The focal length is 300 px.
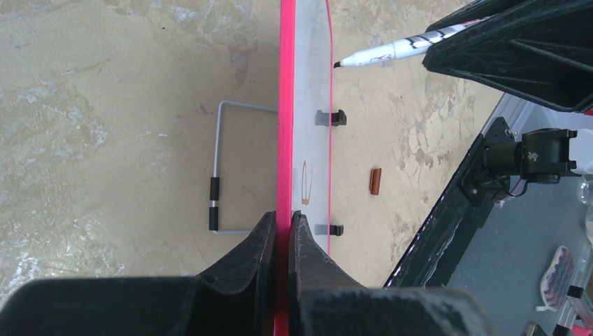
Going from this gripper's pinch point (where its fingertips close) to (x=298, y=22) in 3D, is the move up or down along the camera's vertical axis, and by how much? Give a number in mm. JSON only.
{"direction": "up", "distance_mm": 92}

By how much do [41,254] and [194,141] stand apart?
173mm

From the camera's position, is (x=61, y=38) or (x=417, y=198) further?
(x=417, y=198)

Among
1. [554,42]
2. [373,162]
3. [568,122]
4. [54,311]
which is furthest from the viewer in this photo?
[568,122]

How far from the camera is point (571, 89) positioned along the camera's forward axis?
0.150m

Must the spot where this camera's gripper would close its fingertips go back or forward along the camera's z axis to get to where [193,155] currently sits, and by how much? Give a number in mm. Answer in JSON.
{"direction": "forward", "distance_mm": 187}

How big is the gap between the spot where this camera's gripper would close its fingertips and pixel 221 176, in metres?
0.219

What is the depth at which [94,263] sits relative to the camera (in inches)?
11.35

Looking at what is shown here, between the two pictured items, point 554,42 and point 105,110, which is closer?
point 554,42

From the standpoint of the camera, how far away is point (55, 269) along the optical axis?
274mm

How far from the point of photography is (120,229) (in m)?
0.300

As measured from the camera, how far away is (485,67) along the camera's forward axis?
152mm

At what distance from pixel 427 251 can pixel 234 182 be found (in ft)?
1.169

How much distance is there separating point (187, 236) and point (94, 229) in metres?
0.087

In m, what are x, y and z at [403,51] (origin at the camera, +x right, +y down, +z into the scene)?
(0.053, -0.062, 0.155)

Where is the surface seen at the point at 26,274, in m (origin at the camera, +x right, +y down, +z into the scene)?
(-0.245, 0.092, 0.264)

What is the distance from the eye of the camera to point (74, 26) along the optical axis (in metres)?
0.285

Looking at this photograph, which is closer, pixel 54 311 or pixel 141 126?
pixel 54 311

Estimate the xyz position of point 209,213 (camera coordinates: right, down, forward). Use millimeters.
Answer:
(-104, 48, 340)

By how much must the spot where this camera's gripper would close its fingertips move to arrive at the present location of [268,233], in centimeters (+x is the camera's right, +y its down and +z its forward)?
(-0.4, -0.1, -3.5)

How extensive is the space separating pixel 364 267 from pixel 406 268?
0.087 meters

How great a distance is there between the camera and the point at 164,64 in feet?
1.058

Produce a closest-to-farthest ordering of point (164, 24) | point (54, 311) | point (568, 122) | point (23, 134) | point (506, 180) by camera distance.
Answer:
point (54, 311), point (23, 134), point (164, 24), point (506, 180), point (568, 122)

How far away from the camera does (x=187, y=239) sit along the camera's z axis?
0.330 meters

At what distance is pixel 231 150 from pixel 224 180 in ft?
0.118

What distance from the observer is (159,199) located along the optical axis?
12.49 inches

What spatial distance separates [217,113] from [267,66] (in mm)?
91
